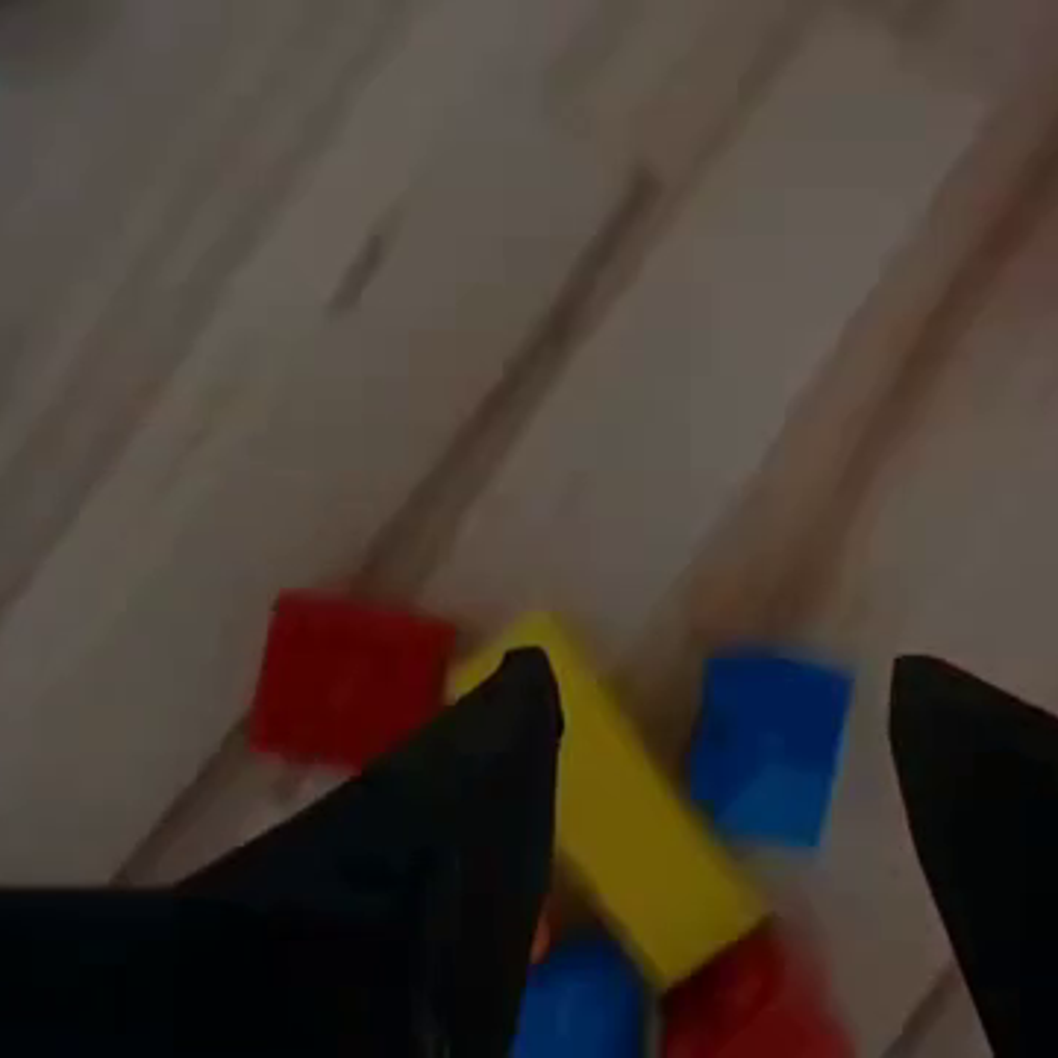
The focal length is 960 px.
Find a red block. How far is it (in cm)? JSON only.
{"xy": [354, 677], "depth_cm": 18.1}
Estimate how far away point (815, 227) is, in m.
0.196
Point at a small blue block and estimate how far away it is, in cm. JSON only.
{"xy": [589, 997], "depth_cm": 17.5}
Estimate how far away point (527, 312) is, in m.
0.197
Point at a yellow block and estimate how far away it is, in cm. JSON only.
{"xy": [680, 900], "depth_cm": 18.3}
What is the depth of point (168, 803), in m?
0.200
